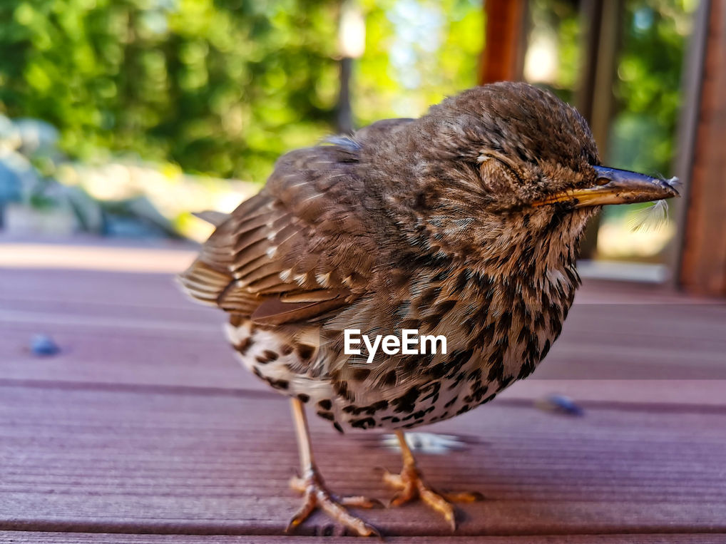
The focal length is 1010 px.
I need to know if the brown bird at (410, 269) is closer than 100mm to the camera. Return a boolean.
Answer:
False
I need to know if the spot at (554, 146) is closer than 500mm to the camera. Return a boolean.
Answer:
True
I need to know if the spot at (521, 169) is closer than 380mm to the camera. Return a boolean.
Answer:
True
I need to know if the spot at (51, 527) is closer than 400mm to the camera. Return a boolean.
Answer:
True
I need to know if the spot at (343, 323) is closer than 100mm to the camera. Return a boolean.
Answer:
False
